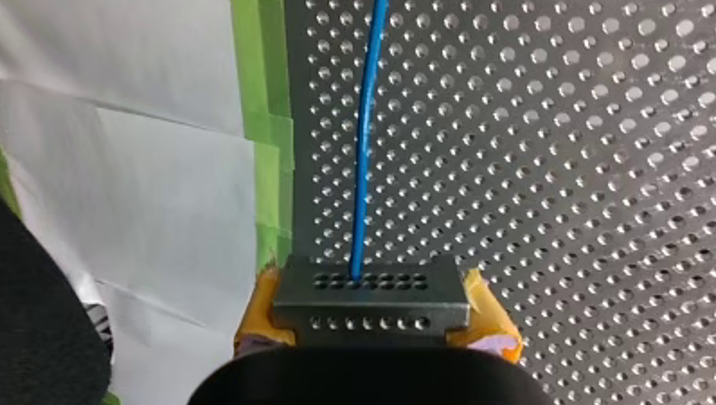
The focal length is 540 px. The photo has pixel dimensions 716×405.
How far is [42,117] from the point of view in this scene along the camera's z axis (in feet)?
2.00

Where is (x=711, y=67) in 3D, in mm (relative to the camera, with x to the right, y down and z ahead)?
(207, -79, 318)

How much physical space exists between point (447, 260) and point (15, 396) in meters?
0.70

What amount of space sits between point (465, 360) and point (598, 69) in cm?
30.8

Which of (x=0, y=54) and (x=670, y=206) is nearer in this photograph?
(x=670, y=206)

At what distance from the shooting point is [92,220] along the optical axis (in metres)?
0.65

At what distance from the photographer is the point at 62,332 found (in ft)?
2.29

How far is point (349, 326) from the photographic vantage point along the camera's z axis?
121 mm

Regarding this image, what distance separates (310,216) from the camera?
484mm

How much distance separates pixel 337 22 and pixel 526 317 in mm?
270

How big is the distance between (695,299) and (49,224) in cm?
69.8

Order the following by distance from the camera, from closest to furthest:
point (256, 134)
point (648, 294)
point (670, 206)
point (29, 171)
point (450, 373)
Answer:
point (450, 373) → point (670, 206) → point (648, 294) → point (256, 134) → point (29, 171)

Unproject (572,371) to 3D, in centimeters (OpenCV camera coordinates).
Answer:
(16.9, 13.3, 42.3)

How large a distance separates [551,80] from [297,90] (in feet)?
0.65

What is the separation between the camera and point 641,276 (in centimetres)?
37.5

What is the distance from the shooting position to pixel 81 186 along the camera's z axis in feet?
2.06

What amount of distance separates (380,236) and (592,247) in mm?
165

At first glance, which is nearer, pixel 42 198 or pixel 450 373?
pixel 450 373

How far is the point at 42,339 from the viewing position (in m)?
0.68

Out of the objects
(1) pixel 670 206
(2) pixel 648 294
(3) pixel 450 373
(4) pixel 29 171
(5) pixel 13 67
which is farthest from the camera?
(4) pixel 29 171

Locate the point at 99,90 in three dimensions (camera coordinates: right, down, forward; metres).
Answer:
(-0.263, -0.113, 0.559)

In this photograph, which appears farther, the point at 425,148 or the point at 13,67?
the point at 13,67

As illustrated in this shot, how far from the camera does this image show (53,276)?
70.7 centimetres
